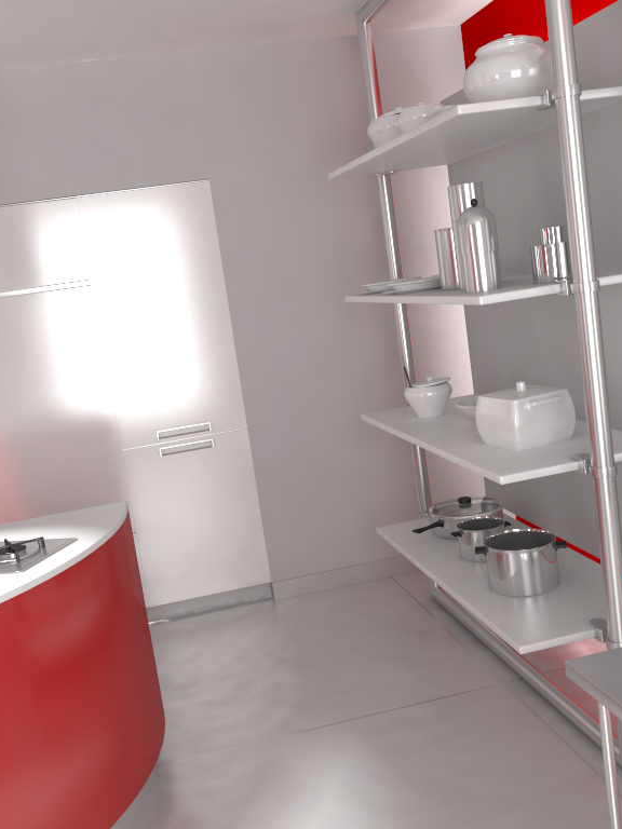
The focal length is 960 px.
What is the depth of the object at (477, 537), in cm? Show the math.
Opposite edges: (456, 525), (511, 525)
Real size ≈ 20.5 cm
Size in the image = 511 - 456 = 55 px
Distance from the camera = focal length × real size / size in the image = 960 × 20.5 / 55 = 357.8 cm
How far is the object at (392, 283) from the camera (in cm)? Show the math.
Opposite edges: (361, 286), (418, 282)
Real size ≈ 23.0 cm
Size in the image = √((418 - 361)² + (286 - 282)²) = 57 px
Distance from the camera = focal length × real size / size in the image = 960 × 23.0 / 57 = 387.4 cm
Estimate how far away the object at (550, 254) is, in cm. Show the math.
Opposite edges: (551, 226), (551, 281)
Real size ≈ 16.4 cm
Size in the image = 281 - 226 = 55 px
Distance from the camera = focal length × real size / size in the image = 960 × 16.4 / 55 = 286.3 cm
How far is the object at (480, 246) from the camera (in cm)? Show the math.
Opposite edges: (472, 199), (483, 292)
Real size ≈ 28.2 cm
Size in the image = √((483 - 472)² + (292 - 199)²) = 94 px
Distance from the camera = focal length × real size / size in the image = 960 × 28.2 / 94 = 288.0 cm
